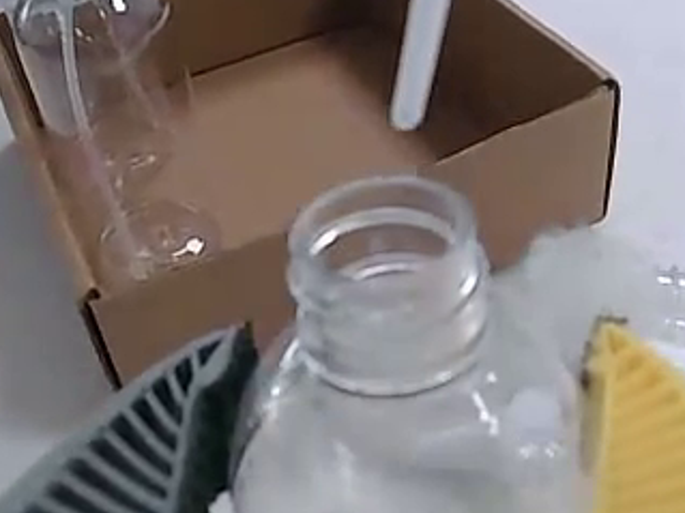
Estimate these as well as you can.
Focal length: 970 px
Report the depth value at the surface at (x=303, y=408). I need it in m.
0.115m
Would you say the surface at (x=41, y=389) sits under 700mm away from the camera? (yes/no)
yes
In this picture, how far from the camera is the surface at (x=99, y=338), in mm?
243mm
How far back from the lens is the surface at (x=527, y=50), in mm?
295mm
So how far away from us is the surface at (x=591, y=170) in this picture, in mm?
278mm
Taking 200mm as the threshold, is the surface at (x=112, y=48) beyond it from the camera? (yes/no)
yes
